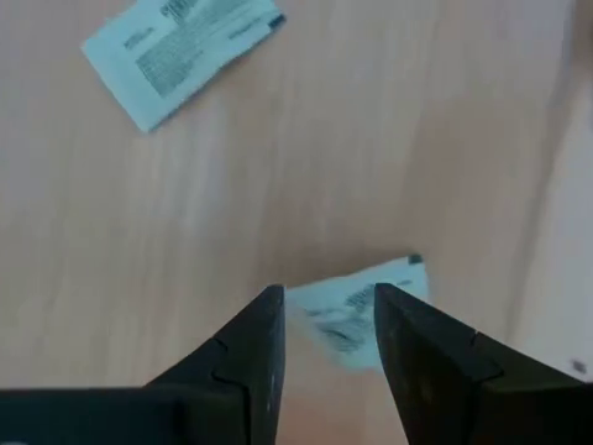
1. The spot at pixel <436, 424> or the spot at pixel <215, 46>, farther from camera?
the spot at pixel <215, 46>
2. The spot at pixel <241, 284> or the spot at pixel <262, 371>, farther from camera?
the spot at pixel <241, 284>
3. Depth of the spot at pixel <122, 195> from the viewer? In cm, please. Roughly is fine.
approx. 13cm
4. In the actual world, the spot at pixel <262, 371> is how far from the spot at pixel <436, 424>? In cm, please. Roughly is fine.
approx. 3cm
5. what depth is the spot at pixel <353, 281> at
In cm, please. Roughly is fine.
approx. 13cm
